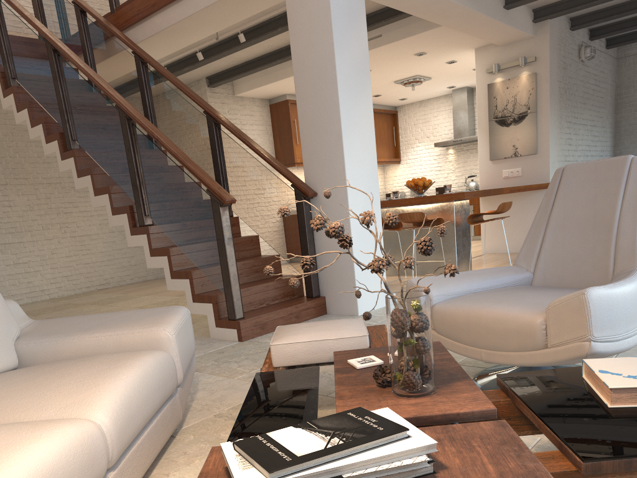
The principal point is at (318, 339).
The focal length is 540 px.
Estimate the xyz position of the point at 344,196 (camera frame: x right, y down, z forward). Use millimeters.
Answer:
(213, -1157, 4367)

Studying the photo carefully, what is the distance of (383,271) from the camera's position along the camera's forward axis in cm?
142

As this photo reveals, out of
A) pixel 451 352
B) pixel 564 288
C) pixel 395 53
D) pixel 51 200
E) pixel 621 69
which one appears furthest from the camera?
pixel 621 69

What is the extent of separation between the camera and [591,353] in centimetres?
195

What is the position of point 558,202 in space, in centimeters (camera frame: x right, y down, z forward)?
(121, -69, 274)

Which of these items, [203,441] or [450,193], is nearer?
[203,441]

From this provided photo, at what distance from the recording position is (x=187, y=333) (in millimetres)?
2580

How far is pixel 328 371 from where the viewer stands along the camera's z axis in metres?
3.11

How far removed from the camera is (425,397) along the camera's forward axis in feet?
4.82

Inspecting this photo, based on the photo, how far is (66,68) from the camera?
4.84 metres

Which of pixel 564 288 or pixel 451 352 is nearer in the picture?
pixel 564 288

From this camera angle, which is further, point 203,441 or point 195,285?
point 195,285

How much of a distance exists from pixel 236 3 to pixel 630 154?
297 inches

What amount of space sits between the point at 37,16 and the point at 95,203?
3.38 m

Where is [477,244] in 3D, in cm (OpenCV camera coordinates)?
(282, -170, 963)

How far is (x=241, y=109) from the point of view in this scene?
29.1ft

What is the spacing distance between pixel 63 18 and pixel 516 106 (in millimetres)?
5730

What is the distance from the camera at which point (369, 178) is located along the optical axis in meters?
4.55

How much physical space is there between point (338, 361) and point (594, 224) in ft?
5.06

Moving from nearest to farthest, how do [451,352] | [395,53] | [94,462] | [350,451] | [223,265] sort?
[350,451] < [94,462] < [451,352] < [223,265] < [395,53]

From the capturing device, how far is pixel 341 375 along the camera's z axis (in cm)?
174

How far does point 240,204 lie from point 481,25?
365 cm

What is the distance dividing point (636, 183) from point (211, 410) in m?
2.24
